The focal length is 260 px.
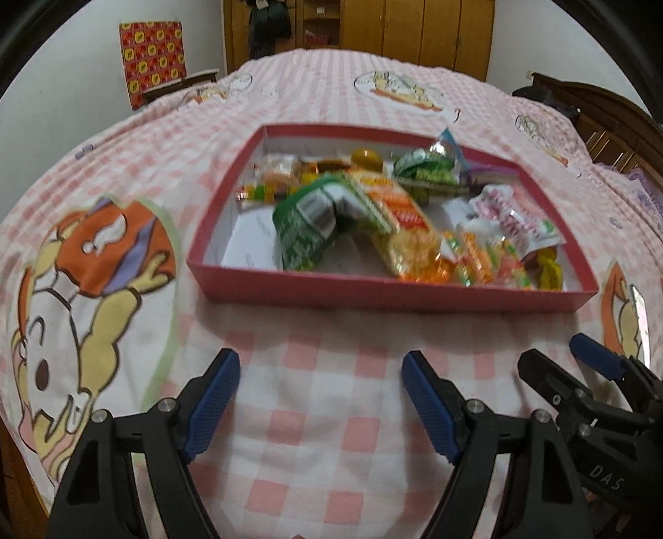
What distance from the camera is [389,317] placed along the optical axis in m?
0.129

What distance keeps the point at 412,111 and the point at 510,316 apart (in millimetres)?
473

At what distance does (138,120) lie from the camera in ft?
1.153

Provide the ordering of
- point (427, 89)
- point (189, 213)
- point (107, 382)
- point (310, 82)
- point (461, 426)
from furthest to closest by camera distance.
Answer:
1. point (427, 89)
2. point (310, 82)
3. point (189, 213)
4. point (107, 382)
5. point (461, 426)

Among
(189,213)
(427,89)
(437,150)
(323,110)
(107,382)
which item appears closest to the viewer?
(107,382)

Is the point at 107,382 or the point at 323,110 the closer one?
the point at 107,382

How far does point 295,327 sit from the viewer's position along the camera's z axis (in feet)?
0.410

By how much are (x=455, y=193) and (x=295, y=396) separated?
16.4 centimetres

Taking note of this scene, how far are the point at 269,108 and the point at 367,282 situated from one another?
0.390 meters

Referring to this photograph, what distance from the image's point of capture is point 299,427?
98mm

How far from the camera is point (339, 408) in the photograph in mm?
104

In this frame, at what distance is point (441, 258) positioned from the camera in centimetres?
13.5

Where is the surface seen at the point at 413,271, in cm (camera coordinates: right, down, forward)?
(4.1, 0.1, 12.3)

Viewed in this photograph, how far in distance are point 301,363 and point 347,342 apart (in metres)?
0.025

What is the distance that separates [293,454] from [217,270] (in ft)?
0.291

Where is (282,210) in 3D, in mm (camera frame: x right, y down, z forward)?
(-26, -31, 132)

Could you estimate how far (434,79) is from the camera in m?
0.629

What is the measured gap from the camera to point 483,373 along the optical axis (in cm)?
11.7

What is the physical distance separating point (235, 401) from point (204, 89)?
2.825ft

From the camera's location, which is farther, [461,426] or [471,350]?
[471,350]

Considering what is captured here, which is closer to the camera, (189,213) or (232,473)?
(232,473)

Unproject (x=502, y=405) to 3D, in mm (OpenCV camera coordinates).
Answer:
(95, 72, 103)

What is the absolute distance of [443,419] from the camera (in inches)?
2.73
